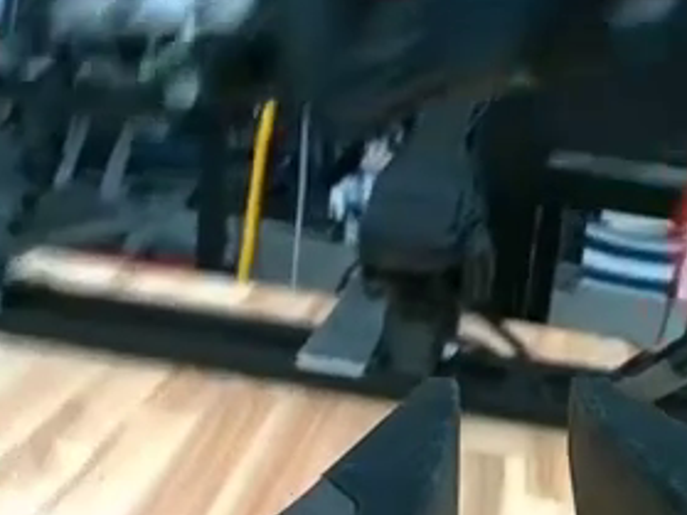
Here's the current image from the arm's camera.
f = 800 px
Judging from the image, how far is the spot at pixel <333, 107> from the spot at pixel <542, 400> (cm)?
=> 40.8 centimeters.
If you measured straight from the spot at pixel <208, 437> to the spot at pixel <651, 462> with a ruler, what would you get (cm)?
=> 47.9 centimeters.
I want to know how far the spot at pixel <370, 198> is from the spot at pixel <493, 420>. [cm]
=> 18.4 centimeters.
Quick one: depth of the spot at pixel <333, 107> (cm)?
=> 20.7 centimeters.
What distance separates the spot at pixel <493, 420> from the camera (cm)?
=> 56.7 centimeters.
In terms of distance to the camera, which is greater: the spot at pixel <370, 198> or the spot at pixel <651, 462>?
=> The spot at pixel <370, 198>.
